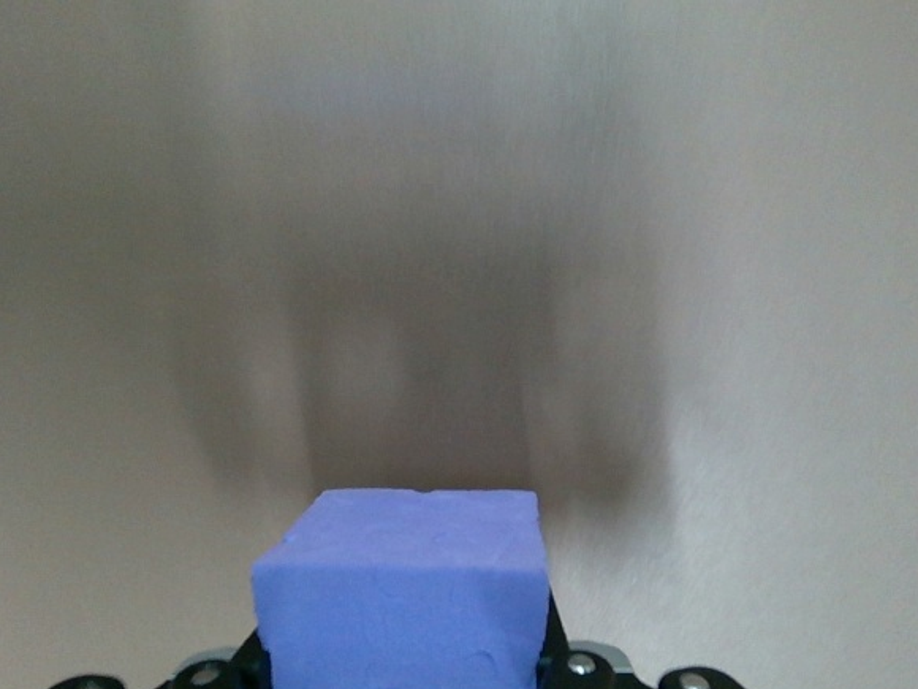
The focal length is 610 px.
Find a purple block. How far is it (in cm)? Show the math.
Pixel: (402, 601)
Edges: (258, 624), (545, 624)
Size in the image = 545 - 258 = 287 px
True size ≈ 5.5 cm
Distance = focal length * true size / size in the image = 610 * 5.5 / 287 = 11.7 cm
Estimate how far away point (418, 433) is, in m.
0.18
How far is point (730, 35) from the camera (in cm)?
16.0
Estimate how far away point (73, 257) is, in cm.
19.3
